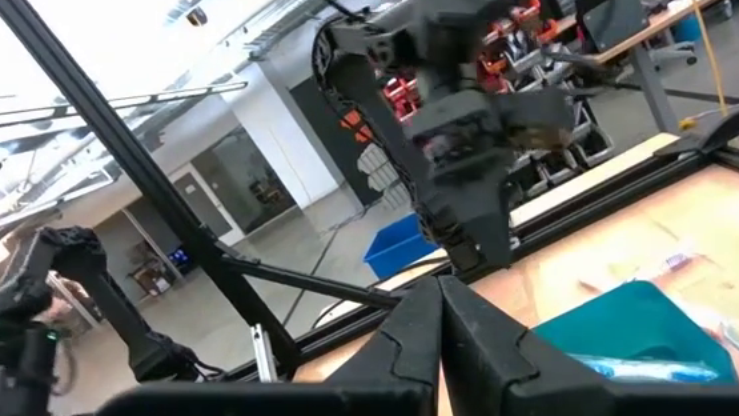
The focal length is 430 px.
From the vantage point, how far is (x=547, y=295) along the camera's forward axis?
1.734ft

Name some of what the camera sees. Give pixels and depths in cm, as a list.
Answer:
- teal tray [638,331]: 34.1 cm

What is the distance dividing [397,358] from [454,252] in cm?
61.4

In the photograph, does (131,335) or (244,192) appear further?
(244,192)

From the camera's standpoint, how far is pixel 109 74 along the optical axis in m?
4.304

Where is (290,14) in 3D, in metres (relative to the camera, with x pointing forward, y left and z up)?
(4.987, 0.882, 2.190)

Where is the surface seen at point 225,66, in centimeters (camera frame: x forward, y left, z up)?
(520.6, 168.3, 166.4)

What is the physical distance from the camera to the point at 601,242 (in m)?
0.560

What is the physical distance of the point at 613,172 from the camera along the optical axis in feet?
2.303

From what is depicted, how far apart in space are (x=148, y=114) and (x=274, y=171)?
1510 mm

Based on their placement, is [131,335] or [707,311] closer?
[707,311]

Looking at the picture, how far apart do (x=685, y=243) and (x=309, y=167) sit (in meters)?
5.205

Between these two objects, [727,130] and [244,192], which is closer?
[727,130]

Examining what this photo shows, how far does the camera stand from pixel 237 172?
544.0 cm

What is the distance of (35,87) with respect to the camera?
3903 mm

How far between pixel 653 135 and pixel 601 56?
1038 millimetres

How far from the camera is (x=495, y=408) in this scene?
59 mm

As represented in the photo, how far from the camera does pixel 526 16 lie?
6.468ft
